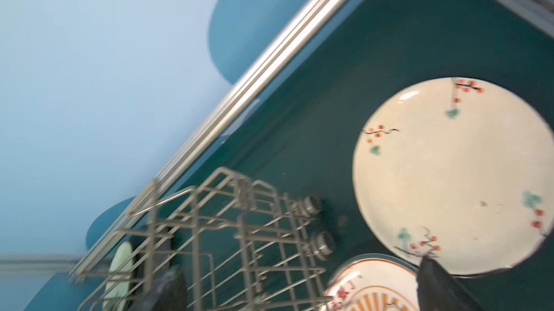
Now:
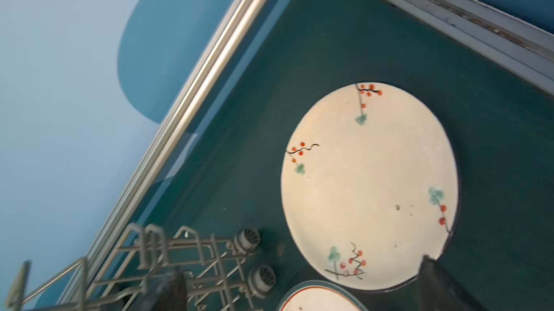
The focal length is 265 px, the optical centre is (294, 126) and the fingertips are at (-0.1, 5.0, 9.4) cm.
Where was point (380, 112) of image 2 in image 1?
[476, 110]
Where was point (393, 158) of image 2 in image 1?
[485, 157]
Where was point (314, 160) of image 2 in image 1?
[392, 144]
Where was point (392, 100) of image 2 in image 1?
[494, 100]
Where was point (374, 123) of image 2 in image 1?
[467, 119]
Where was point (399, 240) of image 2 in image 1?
[481, 234]
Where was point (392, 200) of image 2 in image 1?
[478, 196]
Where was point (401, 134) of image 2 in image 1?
[498, 135]
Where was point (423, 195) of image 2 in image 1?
[516, 197]
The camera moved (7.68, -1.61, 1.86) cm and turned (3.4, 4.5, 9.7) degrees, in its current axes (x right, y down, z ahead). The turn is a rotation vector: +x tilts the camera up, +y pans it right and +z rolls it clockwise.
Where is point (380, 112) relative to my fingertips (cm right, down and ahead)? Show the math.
Same point in image 1: (476, 110)
Lens distortion: small
With the camera's turn undone = (476, 110) rotated by (-3.4, -4.5, -9.7) degrees = (443, 99)
Parallax in x = 443 − 380 = 63 px
Pixels from centre = 443 − 294 = 149 px
Depth = (focal length × move right − pixels from centre × move ahead) / parallax = (265 × 7.68 − 149 × 1.86) / 63 = (2035.2 − 277.14) / 63 = 1758.06 / 63 = 27.9 cm
Right of the camera ≈ 9.0 cm
Down from the camera ≈ -1.3 cm
Offset = (right, down, depth) − fingertips = (9.0, -1.3, 27.9) − (-0.1, 5.0, 9.4) = (9.1, -6.3, 18.5) cm
Between the fingers? no
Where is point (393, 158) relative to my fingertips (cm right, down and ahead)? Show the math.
Same point in image 1: (485, 157)
Lens distortion: small
With the camera's turn undone = (485, 157) rotated by (-3.4, -4.5, -9.7) degrees = (460, 141)
Parallax in x = 460 − 393 = 67 px
Pixels from centre = 460 − 294 = 166 px
Depth = (focal length × move right − pixels from centre × move ahead) / parallax = (265 × 7.68 − 166 × 1.86) / 67 = (2035.2 − 308.76) / 67 = 1726.44 / 67 = 25.8 cm
Right of the camera = (x − centre x) × depth / focal length = (393 − 294) × 25.8 / 265 = 9.6 cm
Down from the camera = (y − centre y) × depth / focal length = (158 − 126) × 25.8 / 265 = 3.1 cm
Offset = (right, down, depth) − fingertips = (9.6, 3.1, 25.8) − (-0.1, 5.0, 9.4) = (9.7, -1.9, 16.4) cm
Between the fingers? no
